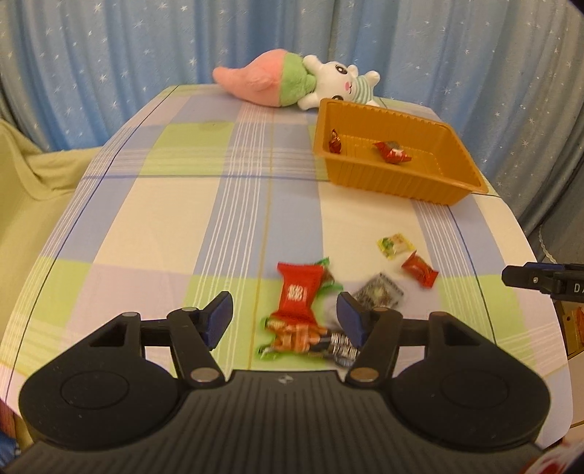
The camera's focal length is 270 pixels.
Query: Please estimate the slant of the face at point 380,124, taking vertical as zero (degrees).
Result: 15
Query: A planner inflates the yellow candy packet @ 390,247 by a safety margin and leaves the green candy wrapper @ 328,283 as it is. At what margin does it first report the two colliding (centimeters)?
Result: 7.7
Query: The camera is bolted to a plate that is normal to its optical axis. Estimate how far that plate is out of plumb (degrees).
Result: 51
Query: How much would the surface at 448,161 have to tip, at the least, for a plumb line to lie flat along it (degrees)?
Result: 14
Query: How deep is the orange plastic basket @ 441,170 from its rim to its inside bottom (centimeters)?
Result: 6.5
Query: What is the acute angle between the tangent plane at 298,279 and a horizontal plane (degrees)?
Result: 6
